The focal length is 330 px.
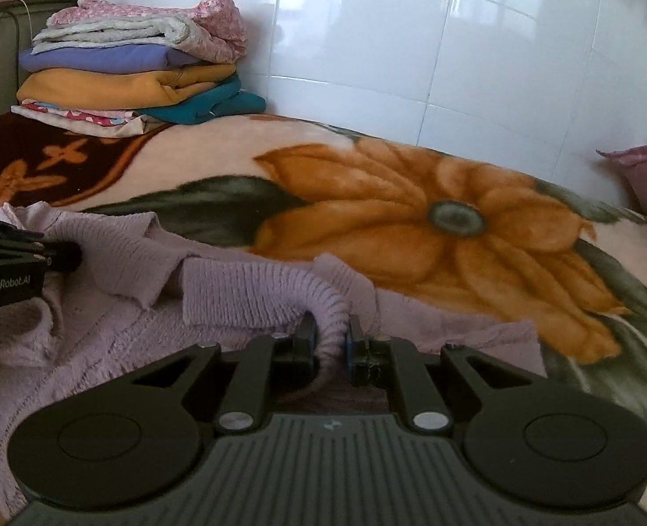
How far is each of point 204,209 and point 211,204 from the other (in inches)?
0.54

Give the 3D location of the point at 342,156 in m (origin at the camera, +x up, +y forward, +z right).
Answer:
(0.147, 0.441, 0.026)

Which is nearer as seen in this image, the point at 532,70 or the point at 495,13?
the point at 495,13

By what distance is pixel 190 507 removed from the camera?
3.6 cm

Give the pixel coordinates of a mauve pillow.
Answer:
(644, 175)

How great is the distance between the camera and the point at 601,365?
175 millimetres

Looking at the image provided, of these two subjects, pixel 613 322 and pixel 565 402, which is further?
pixel 613 322

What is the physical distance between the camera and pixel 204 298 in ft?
0.460

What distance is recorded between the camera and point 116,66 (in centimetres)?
38.5

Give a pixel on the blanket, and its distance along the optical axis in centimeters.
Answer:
(401,215), 36.4 centimeters

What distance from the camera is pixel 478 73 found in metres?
0.522

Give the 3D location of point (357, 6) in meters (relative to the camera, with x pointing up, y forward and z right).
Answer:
(0.488, 0.491, 0.062)

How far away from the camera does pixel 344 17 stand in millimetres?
509

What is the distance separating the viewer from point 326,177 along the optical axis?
40.6cm

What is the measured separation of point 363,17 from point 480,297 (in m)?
0.558

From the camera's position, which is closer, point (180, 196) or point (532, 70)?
point (180, 196)

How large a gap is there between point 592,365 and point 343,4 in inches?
26.65

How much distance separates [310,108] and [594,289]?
60.5cm

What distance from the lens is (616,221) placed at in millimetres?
417
